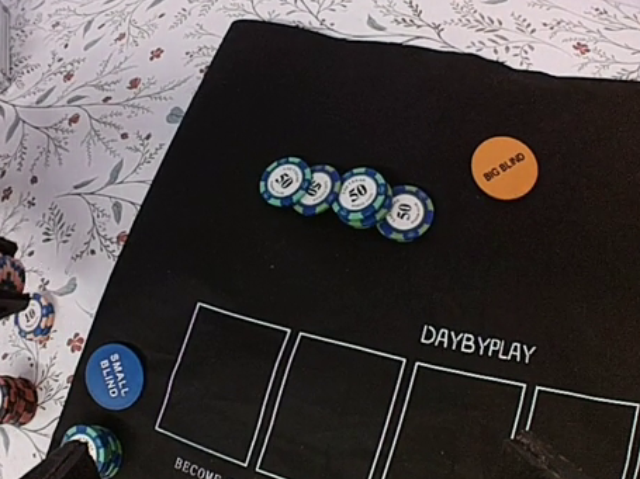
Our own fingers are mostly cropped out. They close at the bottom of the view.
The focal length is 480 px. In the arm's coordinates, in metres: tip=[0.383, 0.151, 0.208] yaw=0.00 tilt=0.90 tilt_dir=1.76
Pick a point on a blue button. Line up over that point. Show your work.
Blue button: pixel (116, 375)
Where the gripper would land: (375, 446)
Offset right in the image ≈ -0.179 m
Offset up in the image ≈ 0.048 m
Image right, in the arm's axes = (cos(yaw), sin(yaw)) = (cos(0.00), sin(0.00)) = (1.000, 0.000)
Image up, in the arm's axes = (-sin(yaw), cos(yaw)) = (0.000, 1.000)
Move = offset right * image right + offset up * image up = -0.179 * (1.000, 0.000) + 0.048 * (0.000, 1.000) = (-0.179, 0.048) m
Goal = tip + move = (0.383, 0.151) + (-0.179, 0.048) = (0.204, 0.199) m
Length of the move = sqrt((-0.179)^2 + 0.048^2) = 0.185 m
Lined up to begin with (within 0.02 m)? 0.185 >= 0.02, so no
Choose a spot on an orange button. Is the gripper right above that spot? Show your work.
Orange button: pixel (504, 163)
Where the gripper would land: (375, 446)
Offset right in the image ≈ 0.106 m
Offset up in the image ≈ 0.177 m
Image right, in the arm's axes = (cos(yaw), sin(yaw)) = (cos(0.00), sin(0.00)) = (1.000, 0.000)
Image up, in the arm's axes = (-sin(yaw), cos(yaw)) = (0.000, 1.000)
Move = offset right * image right + offset up * image up = 0.106 * (1.000, 0.000) + 0.177 * (0.000, 1.000) = (0.106, 0.177) m
Goal = tip + move = (0.383, 0.151) + (0.106, 0.177) = (0.489, 0.328) m
Length of the move = sqrt(0.106^2 + 0.177^2) = 0.206 m
Lined up (within 0.02 m)? 0.206 >= 0.02, so no
